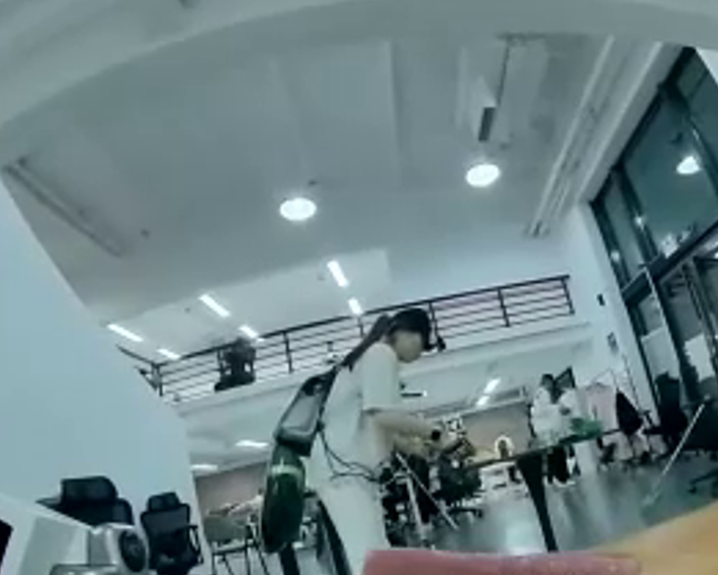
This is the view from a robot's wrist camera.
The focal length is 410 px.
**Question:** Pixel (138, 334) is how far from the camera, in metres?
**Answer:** ~7.202 m

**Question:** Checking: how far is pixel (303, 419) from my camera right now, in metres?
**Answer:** ~1.507 m

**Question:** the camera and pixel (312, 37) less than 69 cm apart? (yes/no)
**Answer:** no

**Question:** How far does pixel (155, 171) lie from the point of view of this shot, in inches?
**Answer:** ~212.7 in

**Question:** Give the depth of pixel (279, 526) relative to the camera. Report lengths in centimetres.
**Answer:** ~131.7 cm

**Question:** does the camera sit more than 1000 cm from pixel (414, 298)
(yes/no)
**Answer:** no

